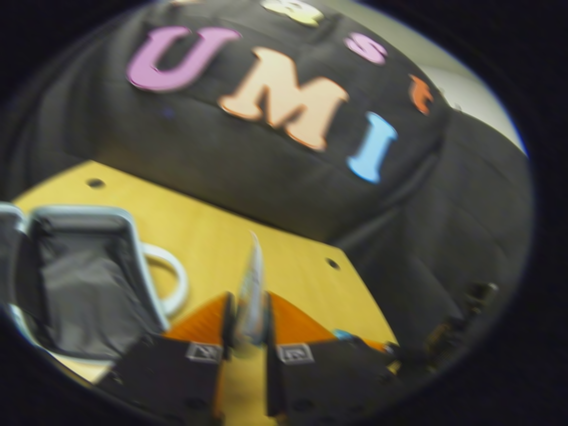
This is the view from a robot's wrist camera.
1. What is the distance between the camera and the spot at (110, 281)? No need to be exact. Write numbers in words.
one hundred eighty-six millimetres
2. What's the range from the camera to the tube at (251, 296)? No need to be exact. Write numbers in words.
one hundred six millimetres
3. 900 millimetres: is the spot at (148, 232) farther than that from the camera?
no
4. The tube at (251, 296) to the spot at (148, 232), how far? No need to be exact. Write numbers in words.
three hundred ninety-one millimetres
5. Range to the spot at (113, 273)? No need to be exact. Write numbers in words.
one hundred ninety-nine millimetres
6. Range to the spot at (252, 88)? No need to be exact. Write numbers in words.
four hundred twenty-five millimetres
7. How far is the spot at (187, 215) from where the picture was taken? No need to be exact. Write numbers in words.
five hundred seven millimetres
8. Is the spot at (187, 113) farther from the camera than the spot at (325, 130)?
no
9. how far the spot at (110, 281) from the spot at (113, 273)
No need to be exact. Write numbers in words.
nineteen millimetres
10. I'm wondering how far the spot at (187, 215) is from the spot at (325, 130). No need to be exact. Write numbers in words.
five hundred twenty-seven millimetres
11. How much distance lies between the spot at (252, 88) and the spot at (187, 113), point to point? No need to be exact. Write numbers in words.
two hundred five millimetres
